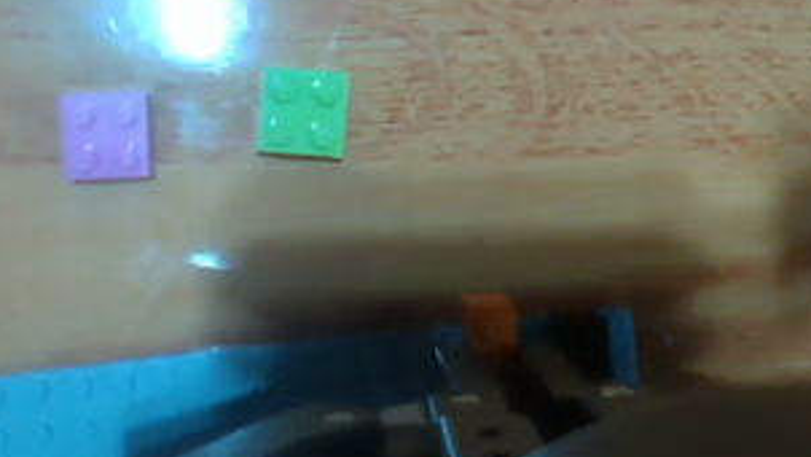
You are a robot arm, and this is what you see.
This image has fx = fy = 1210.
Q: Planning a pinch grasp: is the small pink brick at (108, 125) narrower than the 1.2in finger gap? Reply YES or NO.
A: YES
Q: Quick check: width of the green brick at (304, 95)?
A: roughly 0.6in
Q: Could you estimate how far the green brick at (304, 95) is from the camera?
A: roughly 8.9in
